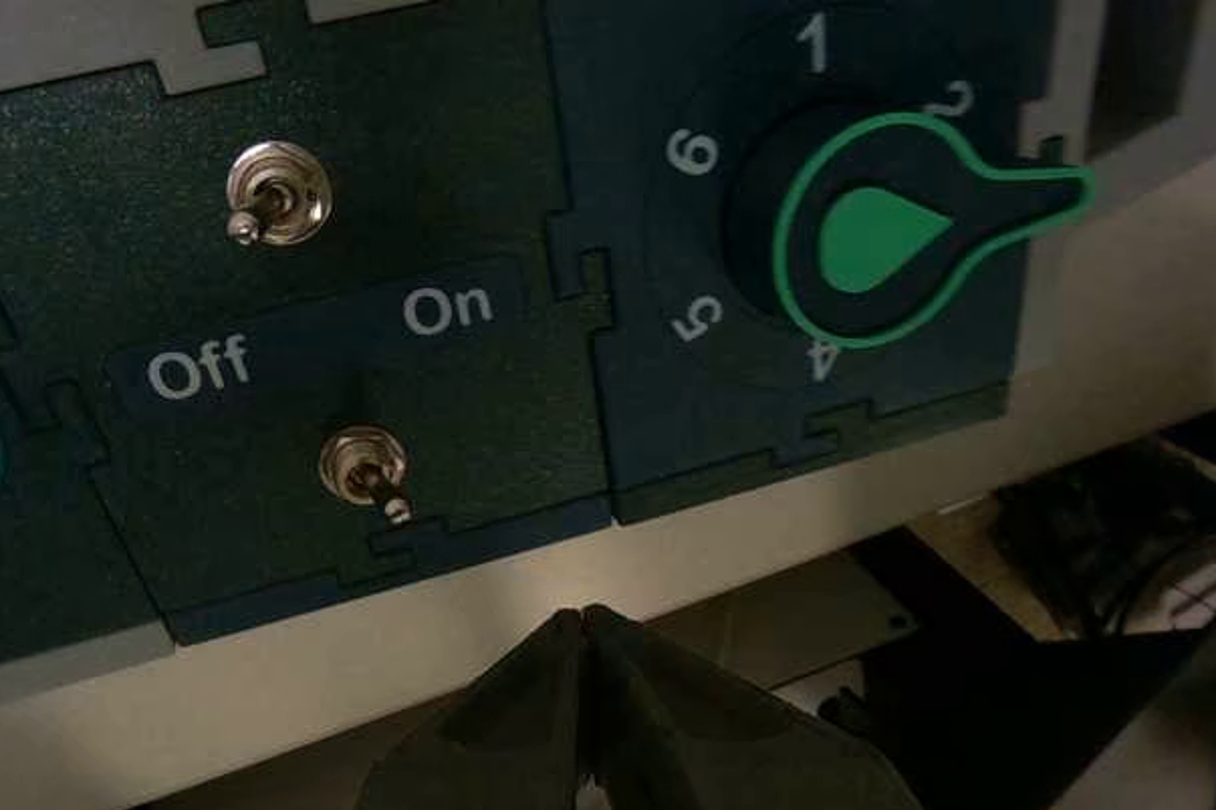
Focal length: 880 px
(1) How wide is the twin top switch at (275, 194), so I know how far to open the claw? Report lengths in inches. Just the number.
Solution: 0.7
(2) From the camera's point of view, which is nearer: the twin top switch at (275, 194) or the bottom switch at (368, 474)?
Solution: twin top switch
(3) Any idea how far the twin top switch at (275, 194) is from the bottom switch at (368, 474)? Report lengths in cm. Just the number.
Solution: 5.4
